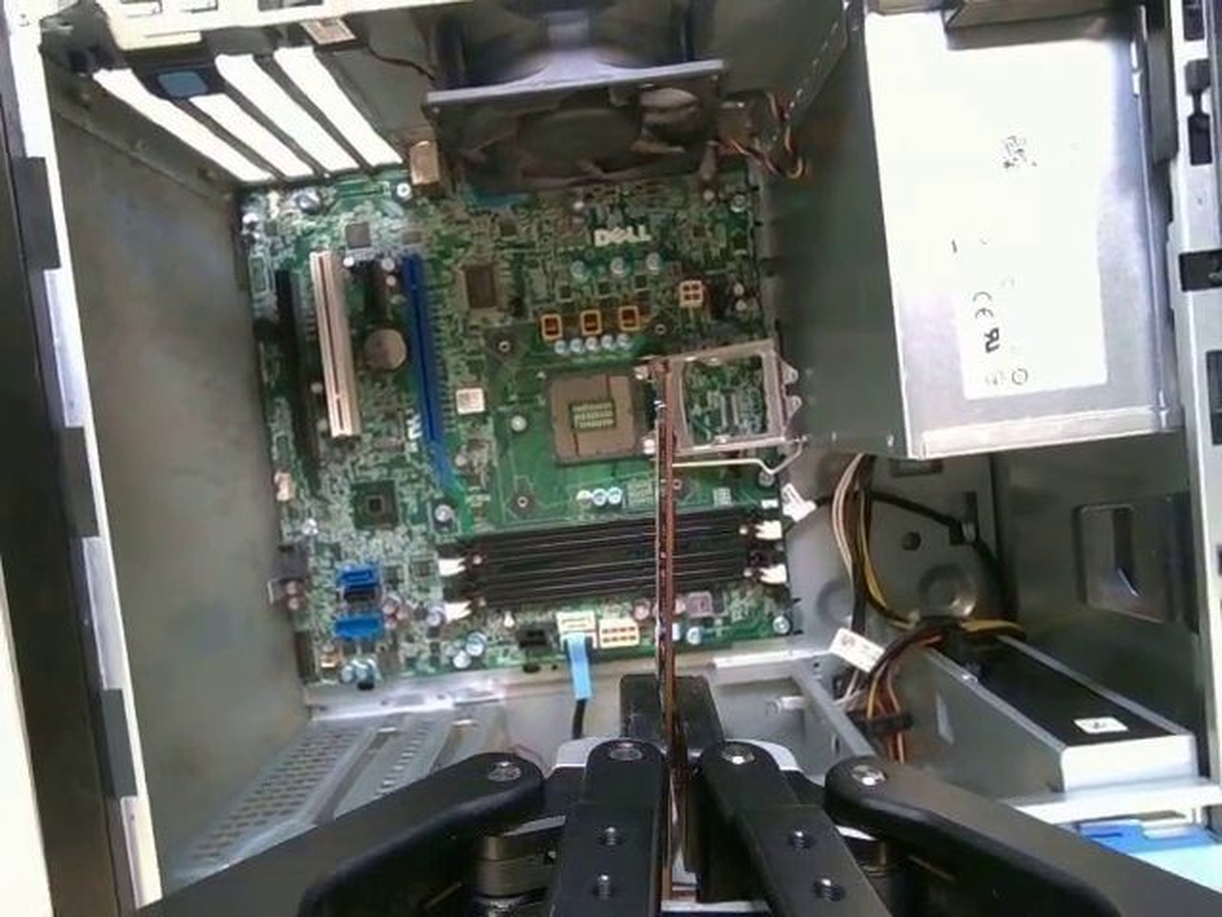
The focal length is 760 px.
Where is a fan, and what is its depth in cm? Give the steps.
Location: (562, 94)
Edges: (428, 96), (720, 96)
Size in pixels = 720 - 428 = 292 px
Physical size ≈ 8.9 cm
Distance from the camera = focal length · physical size / size in pixels = 760 · 8.9 / 292 = 23.2 cm
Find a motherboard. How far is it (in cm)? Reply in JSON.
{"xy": [461, 342], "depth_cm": 36.2}
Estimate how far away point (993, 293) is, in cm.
21.9
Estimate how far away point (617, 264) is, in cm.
35.1
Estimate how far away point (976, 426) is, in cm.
22.2
